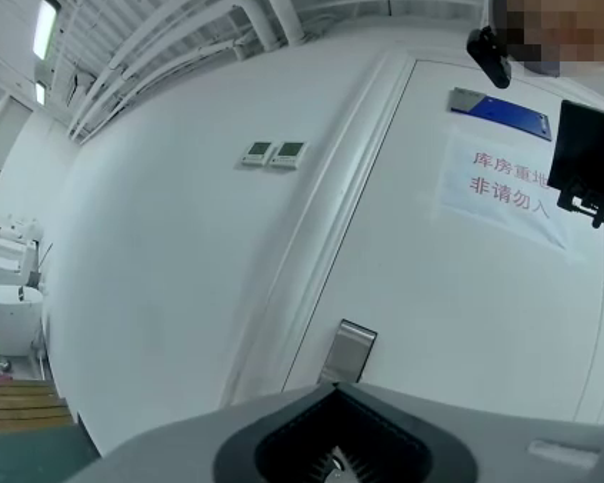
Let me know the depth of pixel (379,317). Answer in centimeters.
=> It's about 35.0 centimeters away.
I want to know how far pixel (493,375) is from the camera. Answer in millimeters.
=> That's 235 millimeters.
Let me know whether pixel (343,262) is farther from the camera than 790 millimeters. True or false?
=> false
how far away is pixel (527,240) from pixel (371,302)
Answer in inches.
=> 13.4 inches
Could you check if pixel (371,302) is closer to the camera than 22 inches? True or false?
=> true
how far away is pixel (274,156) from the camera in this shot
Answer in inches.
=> Pixel (274,156) sits about 23.5 inches away.
